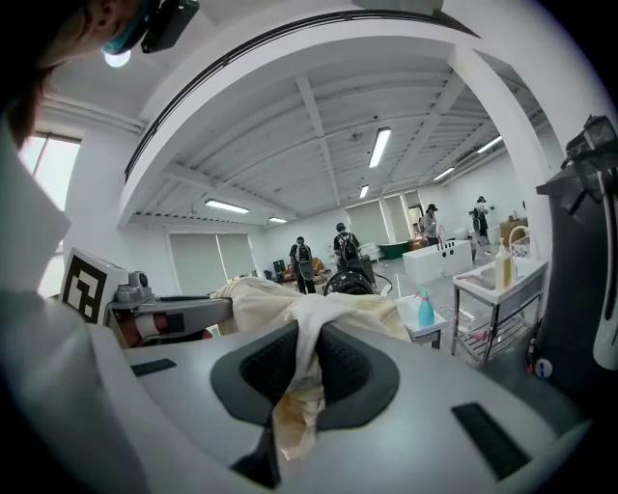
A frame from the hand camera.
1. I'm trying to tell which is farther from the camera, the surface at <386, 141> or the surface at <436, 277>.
the surface at <436, 277>
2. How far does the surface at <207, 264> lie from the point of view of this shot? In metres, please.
roughly 3.83 meters
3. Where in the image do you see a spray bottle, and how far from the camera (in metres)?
<425, 310>, 0.57 meters
